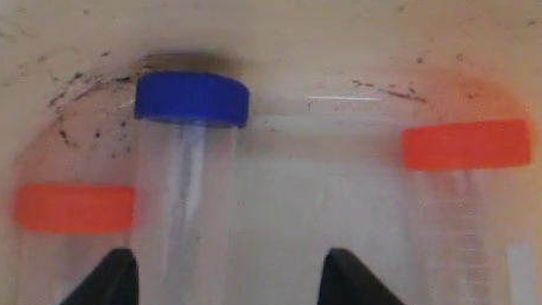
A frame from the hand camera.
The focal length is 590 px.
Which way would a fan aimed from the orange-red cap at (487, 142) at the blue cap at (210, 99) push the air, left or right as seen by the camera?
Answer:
left
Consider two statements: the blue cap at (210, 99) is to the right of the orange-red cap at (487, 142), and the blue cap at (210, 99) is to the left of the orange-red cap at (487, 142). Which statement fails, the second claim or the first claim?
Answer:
the first claim
